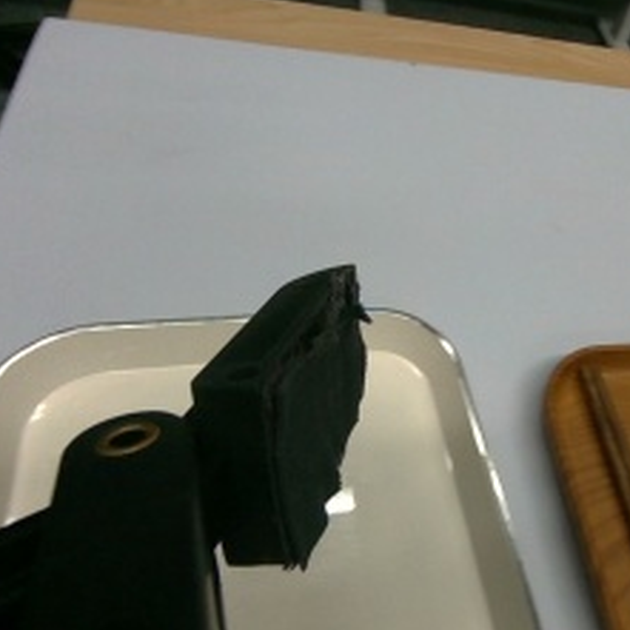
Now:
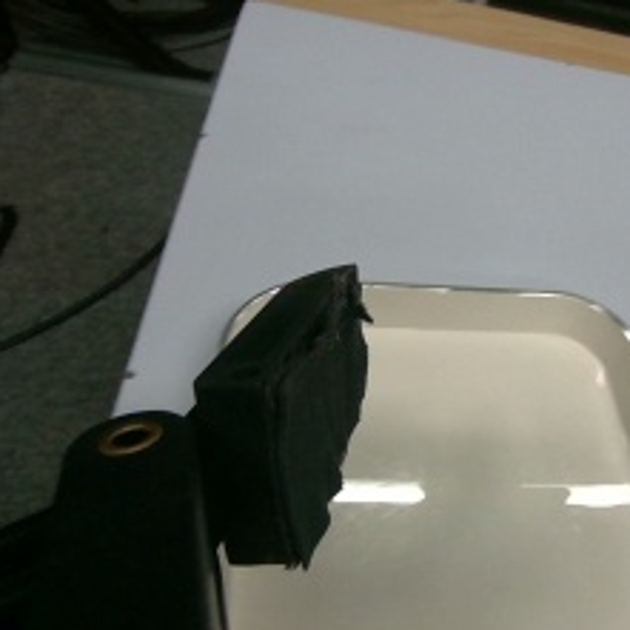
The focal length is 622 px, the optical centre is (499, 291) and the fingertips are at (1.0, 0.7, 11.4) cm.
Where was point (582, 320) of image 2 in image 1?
[401, 334]
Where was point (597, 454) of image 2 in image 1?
[417, 466]
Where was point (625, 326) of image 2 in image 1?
[442, 336]
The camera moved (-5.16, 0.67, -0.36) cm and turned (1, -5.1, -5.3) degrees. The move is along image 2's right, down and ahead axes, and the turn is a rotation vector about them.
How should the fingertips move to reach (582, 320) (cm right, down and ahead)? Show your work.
In image 1: (401, 334)
Lens distortion: small
With the camera's turn undone = (401, 334) rotated by (-1, 5.1, 5.3) degrees = (453, 338)
Shift in x = 453 - 582 = -129 px
Pixels from centre = 453 - 499 = -46 px
Depth = (focal length × move right - pixels from centre × move ahead) / shift = (622 × (-5.16) - (-46) × (-0.36)) / (-129) = (-3209.52 - 16.56) / (-129) = -3226.08 / (-129) = 25.0 cm
Right of the camera = (x - centre x) × depth / focal length = (582 - 499) × 25.0 / 622 = 3.3 cm
Down from the camera = (y - centre y) × depth / focal length = (320 - 291) × 25.0 / 622 = 1.2 cm
Offset = (right, down, depth) - fingertips = (3.3, 1.2, 25.0) - (1.0, 0.7, 11.4) = (2.3, 0.5, 13.6) cm
Is that point where the fingertips would close? no
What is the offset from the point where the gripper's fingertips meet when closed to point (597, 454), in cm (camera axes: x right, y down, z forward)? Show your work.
In image 1: (417, 466)
Lens distortion: small
With the camera's turn undone = (417, 466) rotated by (-1, 5.1, 5.3) degrees = (456, 470)
Shift in x = 456 - 597 = -141 px
Pixels from centre = 456 - 499 = -43 px
Depth = (focal length × move right - pixels from centre × move ahead) / shift = (622 × (-5.16) - (-43) × (-0.36)) / (-141) = (-3209.52 - 15.48) / (-141) = -3225 / (-141) = 22.9 cm
Right of the camera = (x - centre x) × depth / focal length = (597 - 499) × 22.9 / 622 = 3.6 cm
Down from the camera = (y - centre y) × depth / focal length = (454 - 291) × 22.9 / 622 = 6.0 cm
Offset = (right, down, depth) - fingertips = (3.6, 6.0, 22.9) - (1.0, 0.7, 11.4) = (2.6, 5.3, 11.5) cm
Is that point where the fingertips would close? no
